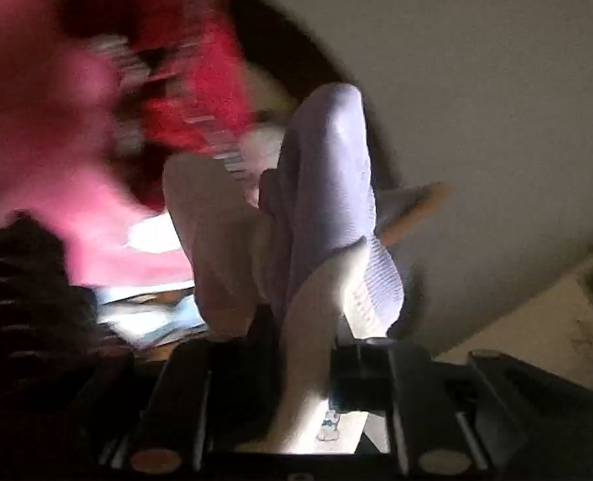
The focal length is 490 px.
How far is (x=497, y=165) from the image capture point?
6.737 ft

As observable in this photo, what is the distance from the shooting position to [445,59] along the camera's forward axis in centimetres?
219.1

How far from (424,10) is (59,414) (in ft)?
8.522

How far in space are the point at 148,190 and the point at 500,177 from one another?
6.555 ft

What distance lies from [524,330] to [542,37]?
1547 millimetres

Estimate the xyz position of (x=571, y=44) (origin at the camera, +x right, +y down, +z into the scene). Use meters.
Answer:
(1.414, -0.987, 2.071)

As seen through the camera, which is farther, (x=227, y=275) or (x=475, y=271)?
(x=475, y=271)

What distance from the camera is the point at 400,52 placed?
87.74 inches

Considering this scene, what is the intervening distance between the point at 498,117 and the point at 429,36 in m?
0.545

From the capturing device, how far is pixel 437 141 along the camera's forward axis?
2.120m

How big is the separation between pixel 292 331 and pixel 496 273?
6.600ft

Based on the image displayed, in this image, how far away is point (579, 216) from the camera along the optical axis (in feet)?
6.360

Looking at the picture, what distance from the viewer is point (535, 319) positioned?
1601 mm

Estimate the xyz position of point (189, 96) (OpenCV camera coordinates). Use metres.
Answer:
(-0.069, -0.091, 0.297)

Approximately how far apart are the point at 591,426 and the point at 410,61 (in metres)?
2.383

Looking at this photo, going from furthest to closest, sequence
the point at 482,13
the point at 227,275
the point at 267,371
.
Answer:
the point at 482,13 > the point at 227,275 > the point at 267,371

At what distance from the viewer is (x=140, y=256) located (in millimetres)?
497

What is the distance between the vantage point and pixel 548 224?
195.6 cm

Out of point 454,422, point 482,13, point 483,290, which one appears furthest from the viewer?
point 482,13

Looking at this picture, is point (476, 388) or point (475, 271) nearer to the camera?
point (476, 388)

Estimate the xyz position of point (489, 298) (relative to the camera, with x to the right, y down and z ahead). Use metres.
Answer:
(0.801, 0.251, 1.920)

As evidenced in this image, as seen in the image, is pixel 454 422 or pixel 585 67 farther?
pixel 585 67

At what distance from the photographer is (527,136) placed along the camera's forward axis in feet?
6.756
